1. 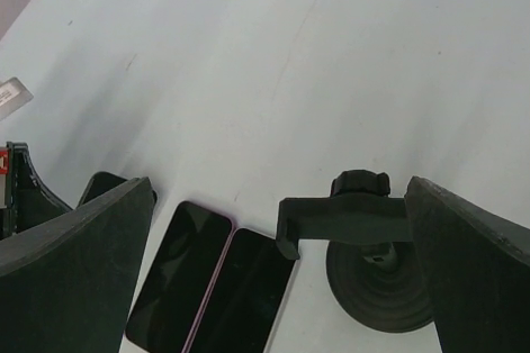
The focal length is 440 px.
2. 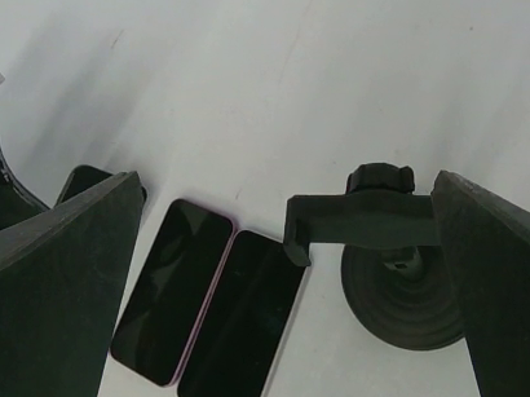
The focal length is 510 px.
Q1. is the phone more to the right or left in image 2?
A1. left

